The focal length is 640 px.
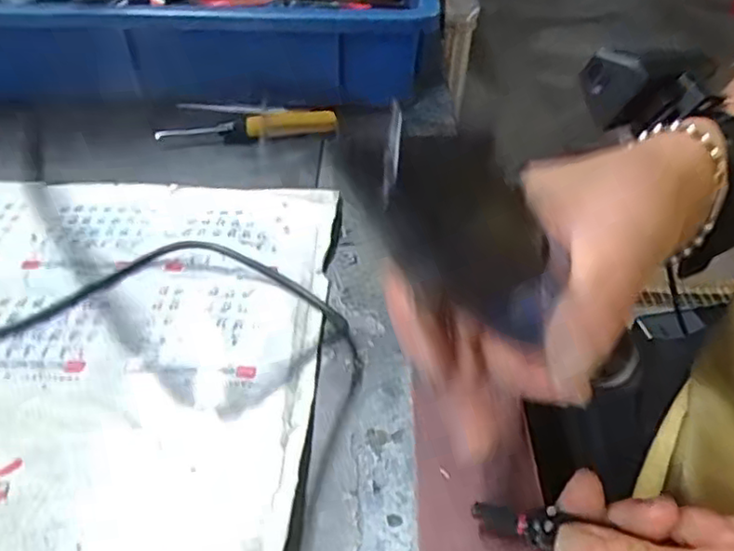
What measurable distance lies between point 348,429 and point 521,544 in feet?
0.277

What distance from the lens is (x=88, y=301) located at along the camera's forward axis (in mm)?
332

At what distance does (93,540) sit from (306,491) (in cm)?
8.2

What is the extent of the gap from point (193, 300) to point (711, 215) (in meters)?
0.250

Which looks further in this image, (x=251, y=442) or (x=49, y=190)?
(x=49, y=190)

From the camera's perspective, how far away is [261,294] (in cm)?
33.9

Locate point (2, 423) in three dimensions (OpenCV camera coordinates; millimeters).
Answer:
(-161, 65, 281)

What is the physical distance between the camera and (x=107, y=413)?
11.19 inches

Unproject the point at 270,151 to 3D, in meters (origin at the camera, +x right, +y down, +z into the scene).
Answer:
(-0.067, -0.086, 0.441)

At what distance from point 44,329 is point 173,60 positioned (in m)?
0.225

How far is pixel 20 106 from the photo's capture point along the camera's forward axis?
18.90 inches

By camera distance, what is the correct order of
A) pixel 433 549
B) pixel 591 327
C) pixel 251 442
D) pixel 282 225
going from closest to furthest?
1. pixel 591 327
2. pixel 433 549
3. pixel 251 442
4. pixel 282 225

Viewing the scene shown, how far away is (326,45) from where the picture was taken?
0.437 meters

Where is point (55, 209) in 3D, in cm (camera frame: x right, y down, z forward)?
(-19.5, -4.1, 39.7)

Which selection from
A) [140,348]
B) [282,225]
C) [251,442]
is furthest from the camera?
[282,225]

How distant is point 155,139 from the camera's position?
44.6 centimetres

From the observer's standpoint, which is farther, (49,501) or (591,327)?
(49,501)

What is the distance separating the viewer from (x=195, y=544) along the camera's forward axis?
9.49 inches

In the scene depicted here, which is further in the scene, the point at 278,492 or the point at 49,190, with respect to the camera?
the point at 49,190

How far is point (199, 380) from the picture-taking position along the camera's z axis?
29.6cm

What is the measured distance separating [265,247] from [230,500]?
15.3 cm

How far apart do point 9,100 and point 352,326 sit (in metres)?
0.343

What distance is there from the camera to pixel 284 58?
447 mm
